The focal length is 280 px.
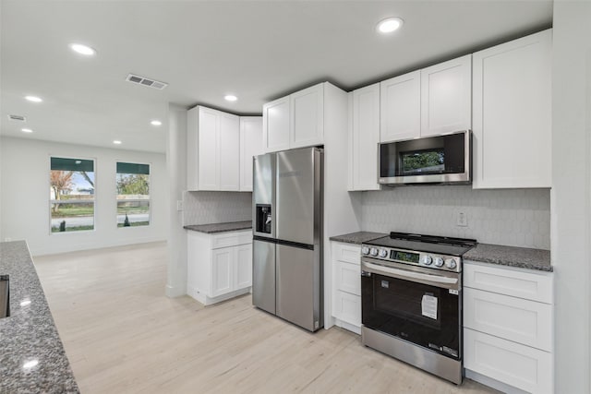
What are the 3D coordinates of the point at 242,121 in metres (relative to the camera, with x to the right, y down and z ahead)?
(-0.78, -1.11, 4.04)

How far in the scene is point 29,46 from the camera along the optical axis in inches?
87.3

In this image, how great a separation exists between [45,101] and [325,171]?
3.70 meters

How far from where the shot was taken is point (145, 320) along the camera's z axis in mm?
3027

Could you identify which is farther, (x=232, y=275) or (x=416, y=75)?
(x=232, y=275)

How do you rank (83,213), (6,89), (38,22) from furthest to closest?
(83,213) > (6,89) > (38,22)

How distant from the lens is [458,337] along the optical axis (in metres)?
1.95

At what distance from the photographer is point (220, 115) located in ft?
12.5

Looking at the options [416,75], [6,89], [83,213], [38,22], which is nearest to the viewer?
[38,22]

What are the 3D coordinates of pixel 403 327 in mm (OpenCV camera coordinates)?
(867, 1050, 2230)

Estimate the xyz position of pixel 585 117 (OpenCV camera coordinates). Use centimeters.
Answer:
(173, -47, 165)

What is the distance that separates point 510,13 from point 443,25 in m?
0.39

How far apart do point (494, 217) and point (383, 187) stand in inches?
38.3

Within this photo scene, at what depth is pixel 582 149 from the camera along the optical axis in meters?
1.65

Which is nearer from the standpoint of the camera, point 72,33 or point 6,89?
point 72,33

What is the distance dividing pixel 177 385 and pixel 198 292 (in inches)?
64.8

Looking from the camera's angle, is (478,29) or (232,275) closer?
(478,29)

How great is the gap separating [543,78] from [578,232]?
1069mm

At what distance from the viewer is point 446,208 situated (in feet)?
8.67

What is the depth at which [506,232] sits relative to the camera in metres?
2.32

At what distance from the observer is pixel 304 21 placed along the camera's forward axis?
6.30 feet

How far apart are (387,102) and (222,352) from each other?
277 cm

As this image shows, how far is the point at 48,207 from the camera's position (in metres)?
6.16
